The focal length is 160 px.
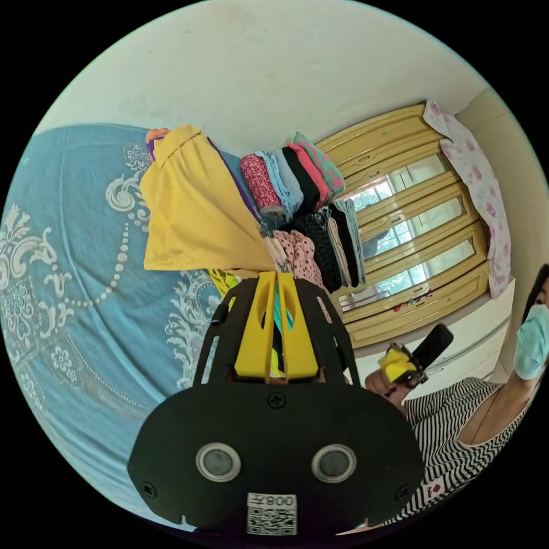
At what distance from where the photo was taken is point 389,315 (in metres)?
1.143

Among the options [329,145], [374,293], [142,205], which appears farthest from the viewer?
[374,293]

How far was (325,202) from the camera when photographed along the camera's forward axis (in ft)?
2.425

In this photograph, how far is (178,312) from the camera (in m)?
0.253

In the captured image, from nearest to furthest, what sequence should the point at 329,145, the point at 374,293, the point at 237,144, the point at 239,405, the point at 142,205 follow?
the point at 239,405 < the point at 142,205 < the point at 237,144 < the point at 329,145 < the point at 374,293

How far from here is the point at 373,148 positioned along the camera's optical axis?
716 millimetres

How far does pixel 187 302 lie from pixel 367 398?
12.03 inches

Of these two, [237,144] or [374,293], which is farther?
[374,293]

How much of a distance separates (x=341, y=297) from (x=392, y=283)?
1.477 ft

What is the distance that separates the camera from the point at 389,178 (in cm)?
78.9

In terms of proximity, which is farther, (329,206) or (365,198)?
(365,198)

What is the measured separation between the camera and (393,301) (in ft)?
3.629

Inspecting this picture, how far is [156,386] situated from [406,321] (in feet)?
5.208

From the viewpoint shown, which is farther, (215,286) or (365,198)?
(365,198)

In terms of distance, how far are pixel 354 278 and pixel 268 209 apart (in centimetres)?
47.6

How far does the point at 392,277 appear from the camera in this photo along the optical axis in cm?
105.7

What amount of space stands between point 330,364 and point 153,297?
11.01 inches

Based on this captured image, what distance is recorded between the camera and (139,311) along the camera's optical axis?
0.195 meters

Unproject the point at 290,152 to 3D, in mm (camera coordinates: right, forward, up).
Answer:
(73, 648, 622)

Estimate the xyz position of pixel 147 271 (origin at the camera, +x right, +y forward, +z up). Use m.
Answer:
(-0.220, 0.223, 0.013)

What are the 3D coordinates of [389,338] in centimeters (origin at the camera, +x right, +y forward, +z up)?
(103.8, 119.7, -53.6)

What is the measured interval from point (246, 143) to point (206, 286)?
754mm

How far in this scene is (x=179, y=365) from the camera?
217 millimetres
